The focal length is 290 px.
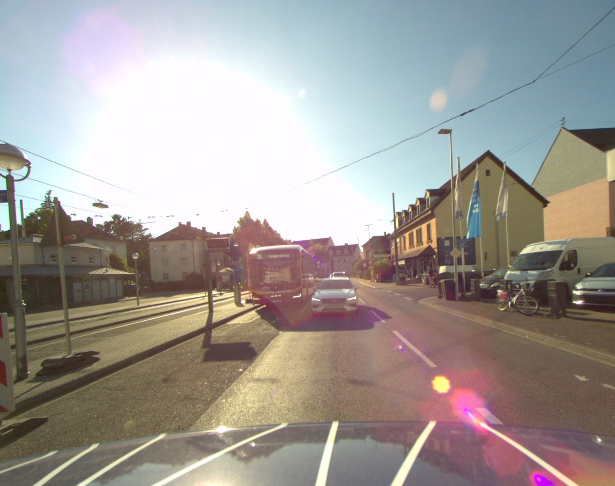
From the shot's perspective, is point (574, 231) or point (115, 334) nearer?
point (115, 334)

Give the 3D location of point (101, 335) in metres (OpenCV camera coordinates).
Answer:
(-6.99, 3.23, 10.27)

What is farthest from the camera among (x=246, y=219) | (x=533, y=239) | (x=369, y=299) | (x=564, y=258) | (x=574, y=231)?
(x=246, y=219)

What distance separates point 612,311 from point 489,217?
22160mm

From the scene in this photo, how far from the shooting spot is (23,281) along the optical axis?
964 inches

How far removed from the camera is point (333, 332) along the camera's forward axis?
811 centimetres

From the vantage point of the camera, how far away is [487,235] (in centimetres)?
2751

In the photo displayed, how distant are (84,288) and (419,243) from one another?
34440 millimetres

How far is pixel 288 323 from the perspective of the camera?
33.5 feet

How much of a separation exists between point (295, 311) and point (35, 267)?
82.3 ft

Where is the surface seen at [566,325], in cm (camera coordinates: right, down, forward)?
(694, 217, 679)

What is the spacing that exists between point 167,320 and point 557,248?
16313mm

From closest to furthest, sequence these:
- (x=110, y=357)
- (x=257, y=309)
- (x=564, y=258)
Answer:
(x=110, y=357) < (x=564, y=258) < (x=257, y=309)

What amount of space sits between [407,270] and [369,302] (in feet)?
81.2

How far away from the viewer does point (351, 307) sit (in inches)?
426

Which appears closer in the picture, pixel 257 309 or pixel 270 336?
pixel 270 336

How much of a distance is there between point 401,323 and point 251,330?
197 inches

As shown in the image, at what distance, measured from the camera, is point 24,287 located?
25306 millimetres

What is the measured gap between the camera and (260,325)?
1014cm

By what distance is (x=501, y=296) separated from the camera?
9.15m

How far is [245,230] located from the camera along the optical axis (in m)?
57.5

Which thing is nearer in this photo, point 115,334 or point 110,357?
point 110,357

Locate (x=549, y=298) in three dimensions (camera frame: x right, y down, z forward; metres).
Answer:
(7.03, 1.57, 7.50)
